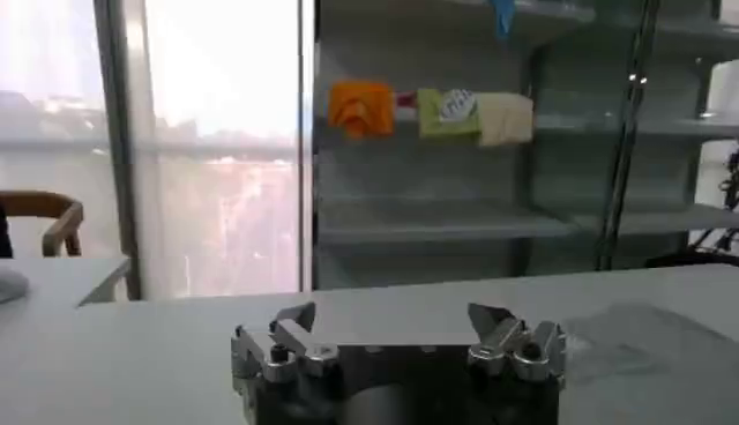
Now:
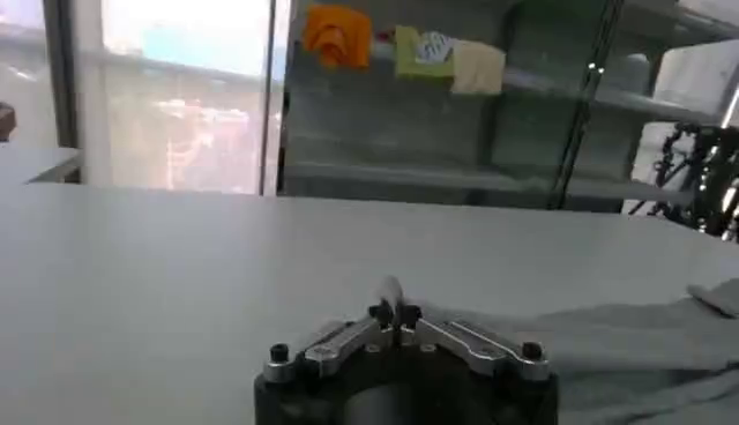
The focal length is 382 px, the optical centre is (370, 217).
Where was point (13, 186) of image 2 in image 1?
[65, 312]
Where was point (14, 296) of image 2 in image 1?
out of view
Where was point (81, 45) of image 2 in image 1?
[137, 137]
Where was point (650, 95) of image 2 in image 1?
[702, 116]
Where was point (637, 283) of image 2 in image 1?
[708, 379]
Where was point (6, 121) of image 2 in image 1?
[74, 218]
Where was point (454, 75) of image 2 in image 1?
[480, 129]
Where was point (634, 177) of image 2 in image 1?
[698, 201]
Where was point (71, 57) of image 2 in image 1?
[128, 149]
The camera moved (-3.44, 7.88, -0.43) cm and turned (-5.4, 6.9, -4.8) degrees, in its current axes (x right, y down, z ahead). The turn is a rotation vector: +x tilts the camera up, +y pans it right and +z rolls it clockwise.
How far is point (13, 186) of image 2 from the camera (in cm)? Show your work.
In image 1: (65, 312)
Lens distortion: small
With the camera's turn undone = (65, 312) rotated by (5.4, -6.9, 4.8) degrees = (-19, 253)
Shift in y = 253 - 186 = 67 px
Pixels from centre = 253 - 217 = 36 px
Depth = (focal length × move down - pixels from centre × move ahead) / shift = (382 × 7.88 - 36 × (-0.43)) / 67 = (3010.16 - (-15.48)) / 67 = 3025.64 / 67 = 45.2 cm
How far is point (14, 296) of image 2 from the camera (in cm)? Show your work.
In image 1: out of view, so can't triangulate
Depth by eye ≈ 26.3 cm
